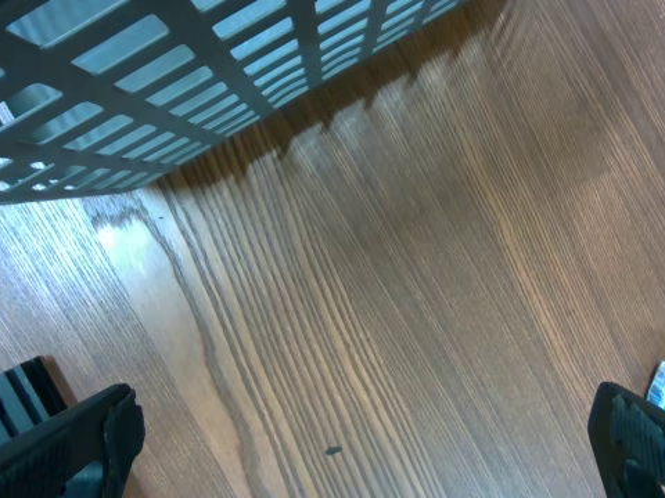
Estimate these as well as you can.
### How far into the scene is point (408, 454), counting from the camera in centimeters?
34.6

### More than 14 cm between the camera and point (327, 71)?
Yes.

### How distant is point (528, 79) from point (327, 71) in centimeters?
15.9

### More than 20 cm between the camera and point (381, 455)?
Yes.

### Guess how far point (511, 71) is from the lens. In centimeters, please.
33.0

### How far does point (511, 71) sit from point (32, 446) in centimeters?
35.6

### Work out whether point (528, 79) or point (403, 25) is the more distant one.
point (528, 79)

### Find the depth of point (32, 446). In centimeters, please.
7.1

